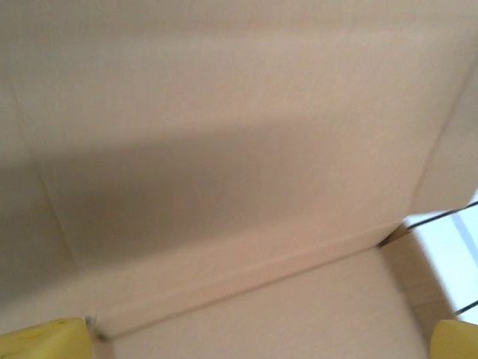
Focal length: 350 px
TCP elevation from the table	20 cm
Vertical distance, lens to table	30 cm
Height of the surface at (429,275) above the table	4 cm
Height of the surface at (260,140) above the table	15 cm
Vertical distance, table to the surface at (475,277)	0 cm
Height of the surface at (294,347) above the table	0 cm
